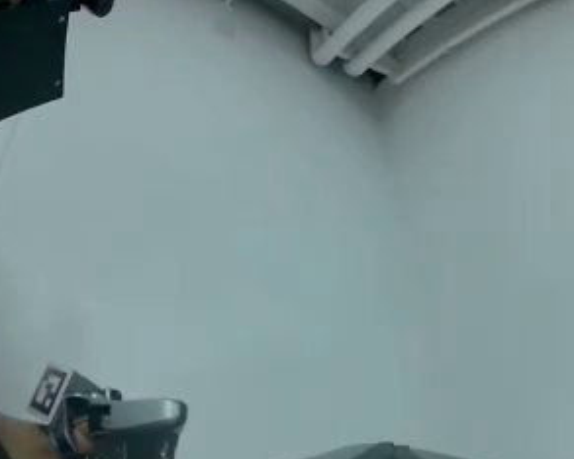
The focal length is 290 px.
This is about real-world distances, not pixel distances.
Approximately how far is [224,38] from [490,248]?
5.250ft

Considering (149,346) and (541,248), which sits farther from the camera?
(541,248)

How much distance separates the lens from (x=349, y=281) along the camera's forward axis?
3.793 feet

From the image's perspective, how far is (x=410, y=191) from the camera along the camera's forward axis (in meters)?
1.628

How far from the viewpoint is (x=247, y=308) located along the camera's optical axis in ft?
2.914

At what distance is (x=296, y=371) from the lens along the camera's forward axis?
0.863 meters

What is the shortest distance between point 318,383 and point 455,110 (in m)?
1.582

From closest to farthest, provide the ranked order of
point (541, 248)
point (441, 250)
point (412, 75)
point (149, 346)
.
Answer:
1. point (149, 346)
2. point (541, 248)
3. point (441, 250)
4. point (412, 75)

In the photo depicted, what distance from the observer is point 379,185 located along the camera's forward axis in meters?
1.590

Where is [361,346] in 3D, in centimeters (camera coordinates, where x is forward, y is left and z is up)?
(103.4, -26.4, -43.7)

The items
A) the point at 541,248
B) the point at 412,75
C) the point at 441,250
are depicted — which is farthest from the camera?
the point at 412,75

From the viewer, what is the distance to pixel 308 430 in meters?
0.778

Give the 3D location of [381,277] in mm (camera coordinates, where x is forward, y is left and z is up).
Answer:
(1268, -413, -210)

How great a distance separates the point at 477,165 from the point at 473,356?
973 mm

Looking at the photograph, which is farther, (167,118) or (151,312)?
(167,118)

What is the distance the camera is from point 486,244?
46.06 inches

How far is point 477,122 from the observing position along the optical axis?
1.353 meters

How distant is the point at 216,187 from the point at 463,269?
3.733 ft

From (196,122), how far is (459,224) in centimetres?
123.4

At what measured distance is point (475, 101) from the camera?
4.557 feet

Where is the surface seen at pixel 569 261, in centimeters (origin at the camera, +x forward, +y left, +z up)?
(82.8, -110.9, -7.9)

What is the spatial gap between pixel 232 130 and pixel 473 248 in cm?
117.3

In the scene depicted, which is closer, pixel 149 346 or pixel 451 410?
pixel 149 346
